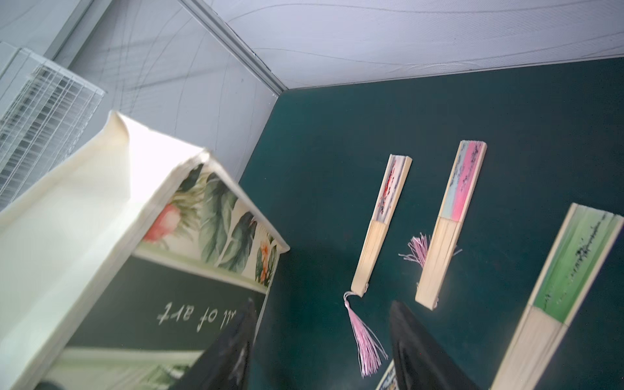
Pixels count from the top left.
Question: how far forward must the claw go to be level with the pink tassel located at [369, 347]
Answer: The pink tassel located at [369, 347]: 11.3 cm.

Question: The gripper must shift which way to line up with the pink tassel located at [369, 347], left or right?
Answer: Going by the photo, right.

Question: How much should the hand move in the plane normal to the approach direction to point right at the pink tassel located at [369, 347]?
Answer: It's 7.3 cm to the right and 21.4 cm down.

